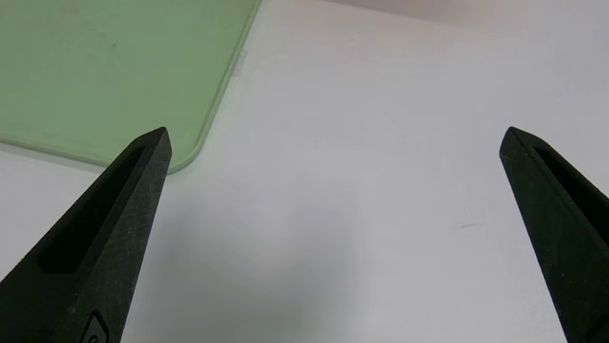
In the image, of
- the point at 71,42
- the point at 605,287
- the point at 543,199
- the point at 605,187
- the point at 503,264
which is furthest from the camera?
the point at 71,42

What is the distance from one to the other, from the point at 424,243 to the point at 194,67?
223 millimetres

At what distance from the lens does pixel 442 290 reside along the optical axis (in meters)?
0.283

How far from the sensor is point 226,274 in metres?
0.276

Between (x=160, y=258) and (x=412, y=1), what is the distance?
0.326 m

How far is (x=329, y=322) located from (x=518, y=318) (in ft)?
0.396

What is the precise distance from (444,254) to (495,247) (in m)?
0.037

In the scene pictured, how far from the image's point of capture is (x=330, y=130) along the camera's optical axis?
1.099ft

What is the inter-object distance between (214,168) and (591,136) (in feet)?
0.993

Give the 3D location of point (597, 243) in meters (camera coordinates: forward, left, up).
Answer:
(0.079, -0.053, -0.013)

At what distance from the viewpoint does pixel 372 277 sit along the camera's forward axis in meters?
0.282

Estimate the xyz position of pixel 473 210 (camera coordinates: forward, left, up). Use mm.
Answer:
(312, -120, -27)

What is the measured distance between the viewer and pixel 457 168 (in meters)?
0.328

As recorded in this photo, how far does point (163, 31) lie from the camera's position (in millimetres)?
367

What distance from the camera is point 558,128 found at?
1.166 feet

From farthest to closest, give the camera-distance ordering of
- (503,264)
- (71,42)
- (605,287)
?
(71,42)
(503,264)
(605,287)

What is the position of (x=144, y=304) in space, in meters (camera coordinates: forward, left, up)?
(0.263, 0.097, -0.081)

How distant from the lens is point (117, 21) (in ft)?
1.209

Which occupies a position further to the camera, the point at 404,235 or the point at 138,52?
the point at 138,52

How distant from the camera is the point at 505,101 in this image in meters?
0.364

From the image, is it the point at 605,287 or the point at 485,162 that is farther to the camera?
the point at 485,162

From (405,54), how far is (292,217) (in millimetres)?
186
